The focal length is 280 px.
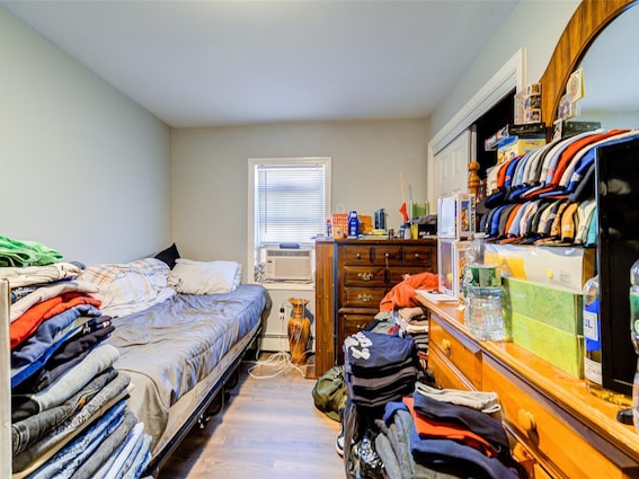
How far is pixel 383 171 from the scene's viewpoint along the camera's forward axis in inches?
117

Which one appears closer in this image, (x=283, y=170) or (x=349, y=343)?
(x=349, y=343)

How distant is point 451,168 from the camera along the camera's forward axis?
2394 mm

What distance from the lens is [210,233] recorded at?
3133mm

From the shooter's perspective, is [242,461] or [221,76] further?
[221,76]

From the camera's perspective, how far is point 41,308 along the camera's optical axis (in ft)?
2.20

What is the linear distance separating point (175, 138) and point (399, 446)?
11.3 feet

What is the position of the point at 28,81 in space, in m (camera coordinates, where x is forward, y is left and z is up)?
(1.59, 1.70, 0.92)

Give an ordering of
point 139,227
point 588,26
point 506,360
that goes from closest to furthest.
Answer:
point 506,360 → point 588,26 → point 139,227

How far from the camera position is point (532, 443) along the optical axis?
67cm

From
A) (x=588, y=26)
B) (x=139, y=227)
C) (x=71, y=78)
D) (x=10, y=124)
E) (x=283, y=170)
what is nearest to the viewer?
(x=588, y=26)

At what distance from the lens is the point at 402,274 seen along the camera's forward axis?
230cm

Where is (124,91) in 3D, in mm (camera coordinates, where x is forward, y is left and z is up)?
(2316, 1645, 1243)

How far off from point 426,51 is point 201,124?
7.51 feet

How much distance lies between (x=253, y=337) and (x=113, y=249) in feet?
4.54

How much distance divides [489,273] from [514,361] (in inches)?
10.7

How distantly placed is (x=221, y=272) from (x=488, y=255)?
2.33 metres

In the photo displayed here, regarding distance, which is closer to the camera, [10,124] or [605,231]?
[605,231]

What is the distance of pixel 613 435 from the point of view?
17.5 inches

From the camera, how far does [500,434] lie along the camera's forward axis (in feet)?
2.29

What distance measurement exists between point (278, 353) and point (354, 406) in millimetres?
1798

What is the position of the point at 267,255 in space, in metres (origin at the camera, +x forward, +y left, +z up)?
(3.01, 0.57, -0.17)

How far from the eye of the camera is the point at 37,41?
1.63 metres
